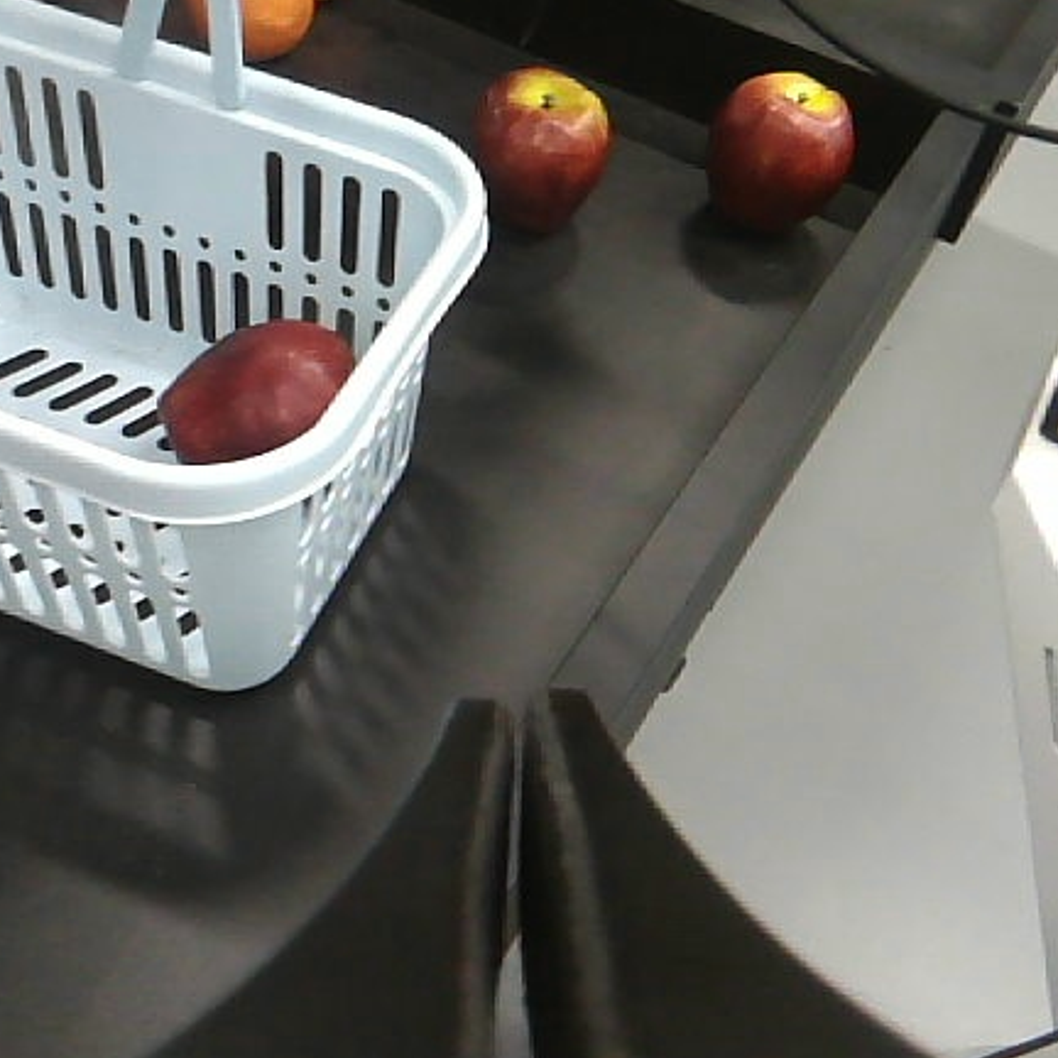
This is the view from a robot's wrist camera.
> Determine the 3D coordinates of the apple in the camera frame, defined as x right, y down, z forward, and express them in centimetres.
(13.3, -17.7, 63.6)
